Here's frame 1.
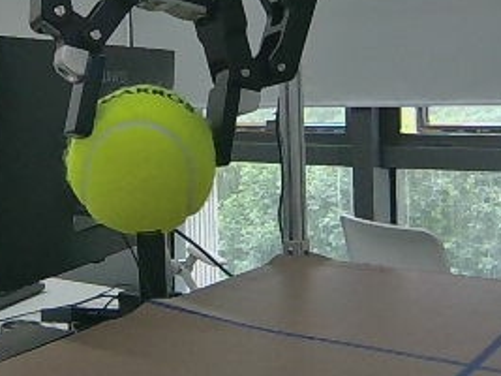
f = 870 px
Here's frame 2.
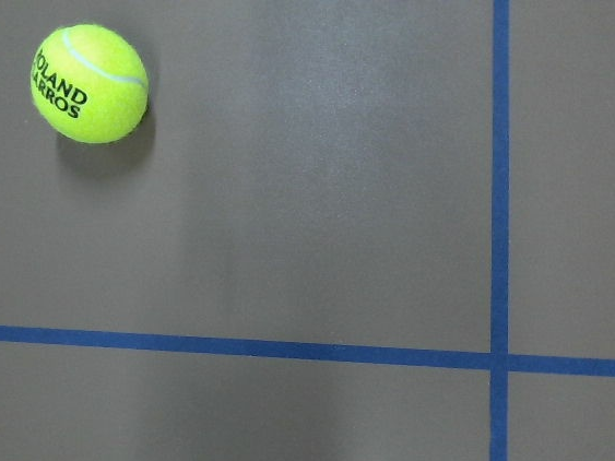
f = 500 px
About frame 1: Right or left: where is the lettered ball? Left
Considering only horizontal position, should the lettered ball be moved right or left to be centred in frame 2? Right
